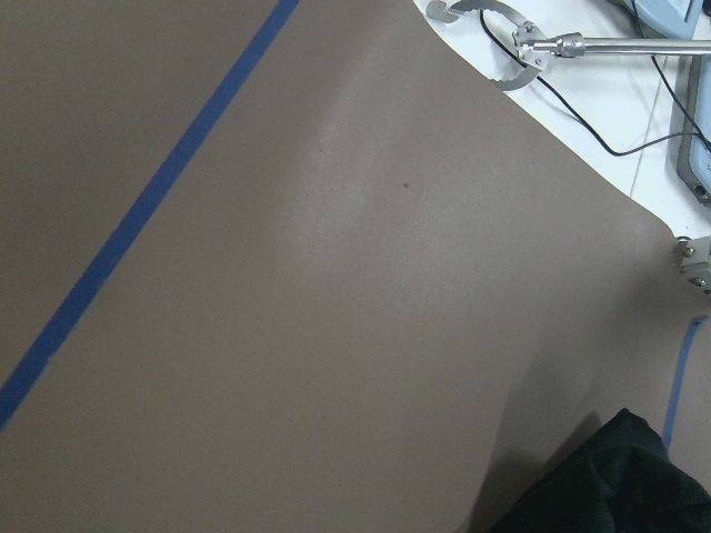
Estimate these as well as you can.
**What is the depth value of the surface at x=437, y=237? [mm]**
Estimated at 336 mm.

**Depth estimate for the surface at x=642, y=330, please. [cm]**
The surface at x=642, y=330 sits about 40.4 cm away.

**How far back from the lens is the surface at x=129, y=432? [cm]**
24.0 cm, roughly.

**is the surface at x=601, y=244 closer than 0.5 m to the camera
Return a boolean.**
True

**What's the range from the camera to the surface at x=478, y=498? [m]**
Roughly 0.315 m from the viewpoint.

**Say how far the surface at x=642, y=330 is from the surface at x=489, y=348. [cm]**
Close to 15.2 cm.

